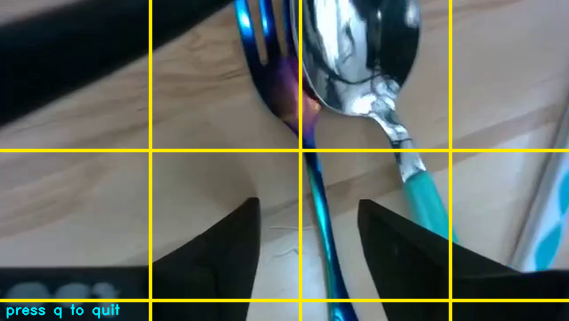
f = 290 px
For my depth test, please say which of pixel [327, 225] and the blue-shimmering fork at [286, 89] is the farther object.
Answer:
Pixel [327, 225]
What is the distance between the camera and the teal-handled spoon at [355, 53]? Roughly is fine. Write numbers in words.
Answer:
Nine centimetres
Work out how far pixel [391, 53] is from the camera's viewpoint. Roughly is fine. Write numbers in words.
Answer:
Nine centimetres
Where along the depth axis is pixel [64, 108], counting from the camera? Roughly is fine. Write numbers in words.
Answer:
Eight centimetres
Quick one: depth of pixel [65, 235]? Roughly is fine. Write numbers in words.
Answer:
Nine centimetres
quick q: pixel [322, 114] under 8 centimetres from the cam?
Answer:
Nope
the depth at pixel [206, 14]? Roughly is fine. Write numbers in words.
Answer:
Eight centimetres
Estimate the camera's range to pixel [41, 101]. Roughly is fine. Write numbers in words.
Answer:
Eight centimetres
